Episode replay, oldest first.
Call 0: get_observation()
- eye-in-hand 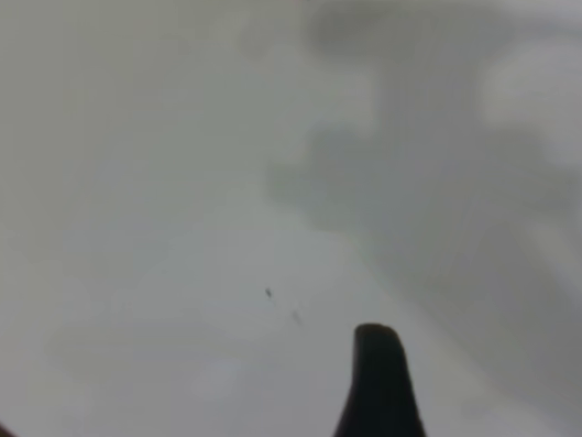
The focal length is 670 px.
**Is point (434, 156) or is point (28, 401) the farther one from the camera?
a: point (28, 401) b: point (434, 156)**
a

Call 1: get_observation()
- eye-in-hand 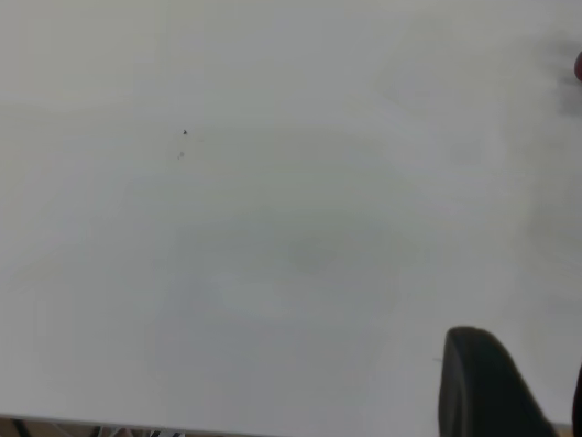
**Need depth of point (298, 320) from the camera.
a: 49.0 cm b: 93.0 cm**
a

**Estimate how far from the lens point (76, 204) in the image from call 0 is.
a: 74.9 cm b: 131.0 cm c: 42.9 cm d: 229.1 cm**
c

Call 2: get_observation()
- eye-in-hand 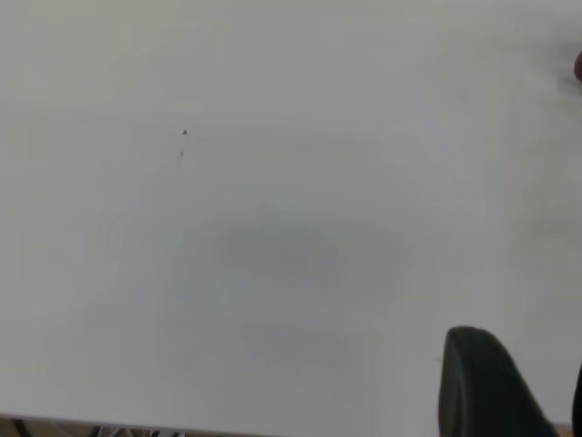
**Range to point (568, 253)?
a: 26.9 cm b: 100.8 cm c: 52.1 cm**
c

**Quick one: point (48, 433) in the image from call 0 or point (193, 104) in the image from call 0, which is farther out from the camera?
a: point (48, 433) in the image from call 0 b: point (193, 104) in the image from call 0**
a

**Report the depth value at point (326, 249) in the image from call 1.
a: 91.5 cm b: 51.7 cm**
b

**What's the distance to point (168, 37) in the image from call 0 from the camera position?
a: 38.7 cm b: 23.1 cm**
a

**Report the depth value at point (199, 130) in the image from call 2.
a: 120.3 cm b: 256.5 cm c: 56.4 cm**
c

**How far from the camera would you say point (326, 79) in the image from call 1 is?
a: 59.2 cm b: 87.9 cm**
a

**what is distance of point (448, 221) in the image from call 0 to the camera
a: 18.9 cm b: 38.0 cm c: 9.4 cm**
b

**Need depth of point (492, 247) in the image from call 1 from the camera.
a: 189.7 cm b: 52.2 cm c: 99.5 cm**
b

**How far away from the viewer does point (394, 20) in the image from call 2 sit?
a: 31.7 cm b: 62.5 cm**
b

